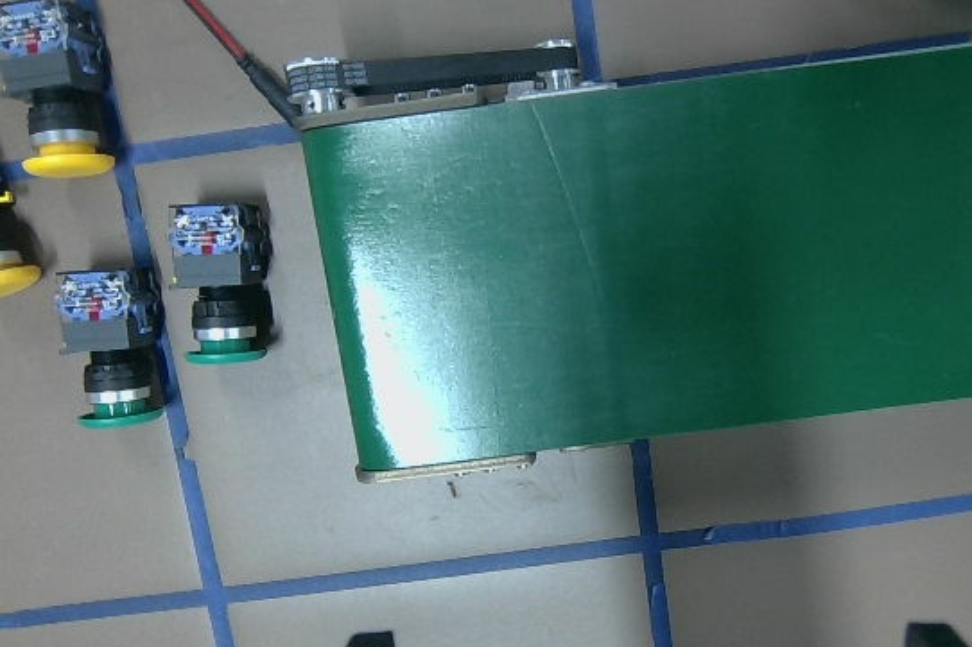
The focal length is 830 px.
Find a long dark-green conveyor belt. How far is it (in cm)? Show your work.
Location: (902, 228)
Edge pixels: (724, 77), (769, 420)
Size in the image = √((769 - 724)² + (420 - 77)²) = 346 px
True size ≈ 14.6 cm
Depth = focal length × true size / size in the image = 830 × 14.6 / 346 = 35.0 cm
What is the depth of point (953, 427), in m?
0.440
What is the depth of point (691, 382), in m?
0.361
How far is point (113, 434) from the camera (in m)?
0.444
